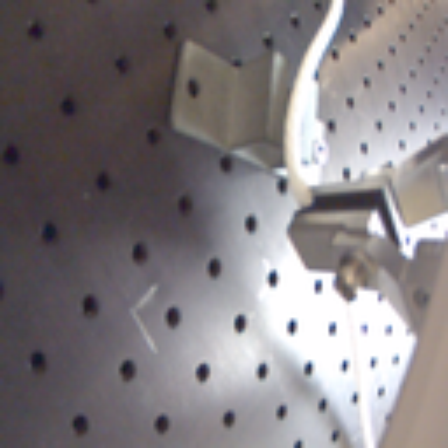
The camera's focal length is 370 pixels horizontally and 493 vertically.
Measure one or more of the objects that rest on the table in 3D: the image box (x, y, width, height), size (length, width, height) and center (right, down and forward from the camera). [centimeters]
1. metal angle bracket: [172, 42, 118, 126]; [5.2, 3.0, 2.8]; [0.8, -3.8, 14.8] cm

